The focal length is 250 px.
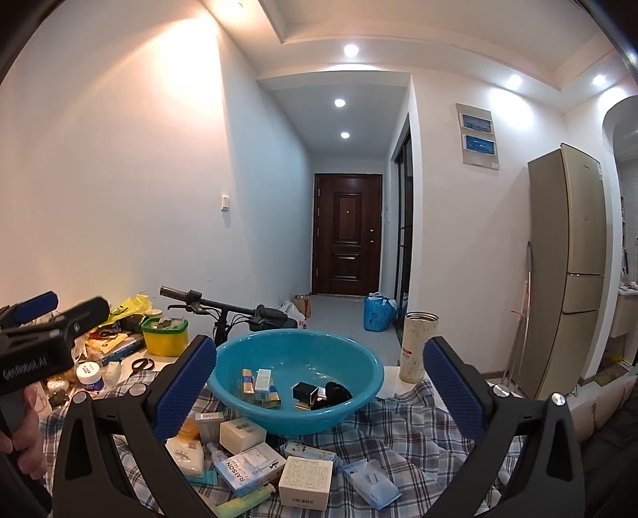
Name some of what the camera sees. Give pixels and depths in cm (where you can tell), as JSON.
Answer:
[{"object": "blue basin", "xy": [295, 414], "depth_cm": 29.1}, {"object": "bicycle handlebar", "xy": [223, 307], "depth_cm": 82.4}, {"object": "plaid cloth", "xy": [407, 430], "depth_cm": 32.9}, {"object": "wipes pack", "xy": [373, 476]}, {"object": "white jar", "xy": [91, 375]}, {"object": "fridge", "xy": [566, 295]}]

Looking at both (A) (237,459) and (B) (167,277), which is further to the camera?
(B) (167,277)

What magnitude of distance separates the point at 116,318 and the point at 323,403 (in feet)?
2.065

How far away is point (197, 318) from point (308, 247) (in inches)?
113.33

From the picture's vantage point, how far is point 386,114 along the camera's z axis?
86.92 inches

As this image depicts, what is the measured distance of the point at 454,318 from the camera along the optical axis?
4.998 ft

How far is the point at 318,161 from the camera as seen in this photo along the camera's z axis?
4.106m

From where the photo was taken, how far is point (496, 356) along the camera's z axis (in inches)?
58.30

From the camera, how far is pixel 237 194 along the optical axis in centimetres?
159.7

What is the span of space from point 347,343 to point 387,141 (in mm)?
3262

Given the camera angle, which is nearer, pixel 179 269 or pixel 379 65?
pixel 179 269

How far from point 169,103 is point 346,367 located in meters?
1.258

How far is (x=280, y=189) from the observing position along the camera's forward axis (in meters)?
2.504

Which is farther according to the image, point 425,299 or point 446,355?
point 425,299

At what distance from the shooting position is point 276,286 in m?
2.560

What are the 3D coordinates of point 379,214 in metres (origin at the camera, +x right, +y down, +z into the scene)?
(1.071, -0.903, 4.118)

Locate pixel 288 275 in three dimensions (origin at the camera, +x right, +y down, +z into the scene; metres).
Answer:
(-0.356, 0.106, 2.959)

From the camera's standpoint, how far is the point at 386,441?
12.91 inches
